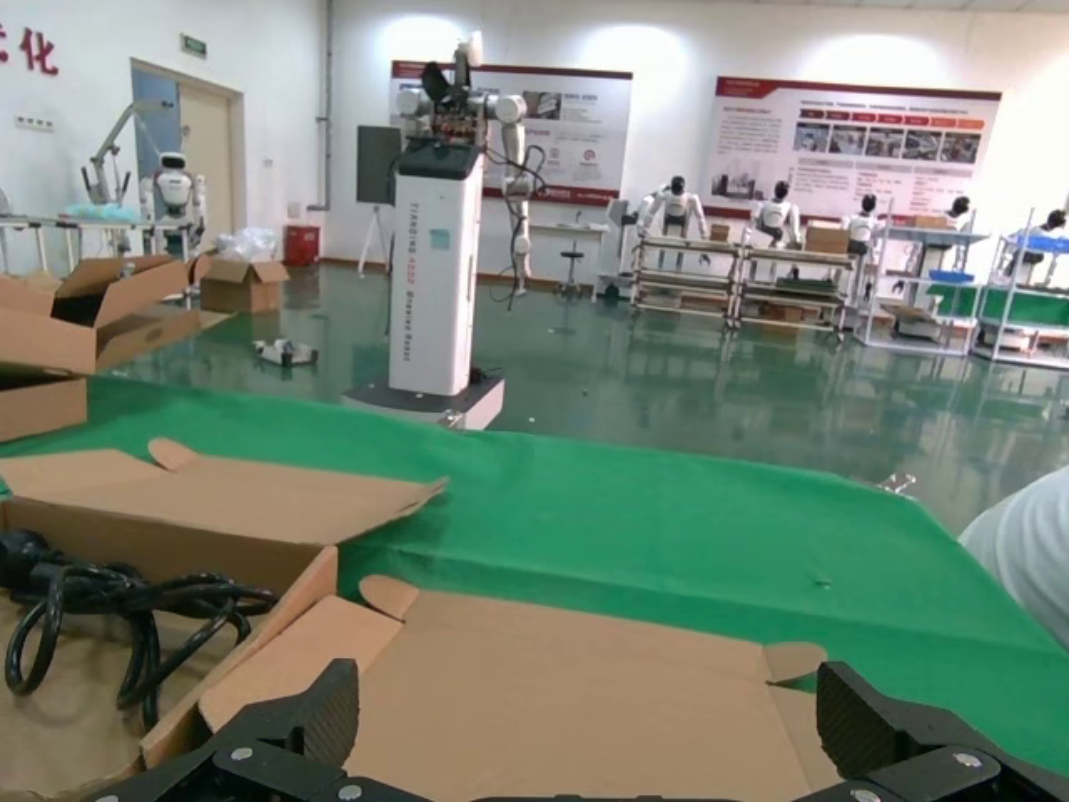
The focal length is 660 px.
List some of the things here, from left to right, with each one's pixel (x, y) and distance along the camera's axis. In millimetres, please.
black power cable: [54, 585]; 350 mm
open cardboard box: [106, 313]; 732 mm
white robot: [182, 194]; 5353 mm
open cardboard box: [226, 284]; 5264 mm
clear plastic bag: [246, 244]; 5611 mm
open cardboard box: [276, 527]; 464 mm
red bin: [301, 243]; 6924 mm
white robot: [450, 129]; 2565 mm
open cardboard box: [463, 697]; 345 mm
information poster board: [580, 119]; 6605 mm
humanoid robot: [680, 206]; 6312 mm
humanoid robot: [777, 218]; 6241 mm
information poster board: [834, 144]; 6258 mm
humanoid robot: [861, 228]; 5968 mm
humanoid robot: [957, 216]; 6026 mm
metal shelf rack: [1034, 331]; 5539 mm

